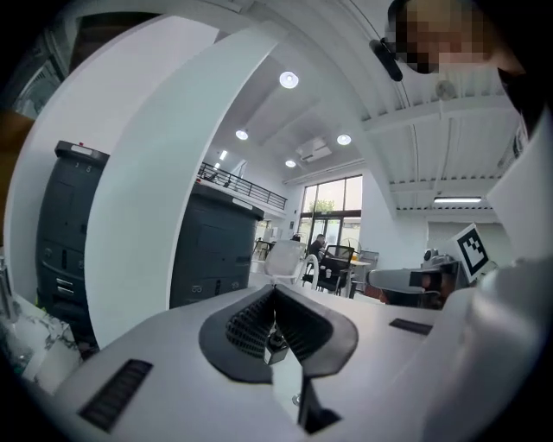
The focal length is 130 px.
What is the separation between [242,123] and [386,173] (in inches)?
215.56

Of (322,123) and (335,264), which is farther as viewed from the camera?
(322,123)

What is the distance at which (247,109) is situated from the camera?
13.322 feet

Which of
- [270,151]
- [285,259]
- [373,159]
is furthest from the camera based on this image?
[270,151]

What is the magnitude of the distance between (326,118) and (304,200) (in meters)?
4.027

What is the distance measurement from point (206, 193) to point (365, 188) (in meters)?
5.593

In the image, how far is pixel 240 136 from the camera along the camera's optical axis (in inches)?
191.31

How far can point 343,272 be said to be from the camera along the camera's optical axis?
1.499 metres

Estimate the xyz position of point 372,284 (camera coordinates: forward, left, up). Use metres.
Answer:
(0.145, -0.137, -0.088)

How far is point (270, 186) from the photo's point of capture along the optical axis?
692.6 cm

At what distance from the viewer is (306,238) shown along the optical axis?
6300 mm

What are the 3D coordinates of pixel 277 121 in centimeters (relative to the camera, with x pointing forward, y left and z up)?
(441.9, -15.0, 396.4)

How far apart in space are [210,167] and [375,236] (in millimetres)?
7041

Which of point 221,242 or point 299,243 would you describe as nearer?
point 221,242

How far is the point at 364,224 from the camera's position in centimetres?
420.6

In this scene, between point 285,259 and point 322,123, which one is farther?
point 322,123

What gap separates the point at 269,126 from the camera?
4.717 metres

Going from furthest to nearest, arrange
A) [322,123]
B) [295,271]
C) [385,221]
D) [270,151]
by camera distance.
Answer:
[270,151], [322,123], [385,221], [295,271]

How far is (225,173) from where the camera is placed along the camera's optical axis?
18.576 feet

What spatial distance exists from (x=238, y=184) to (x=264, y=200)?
1.616 meters

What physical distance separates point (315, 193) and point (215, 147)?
5.255 m

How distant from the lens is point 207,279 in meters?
0.553

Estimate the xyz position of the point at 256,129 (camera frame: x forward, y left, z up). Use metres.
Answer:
(4.922, 0.766, 3.992)
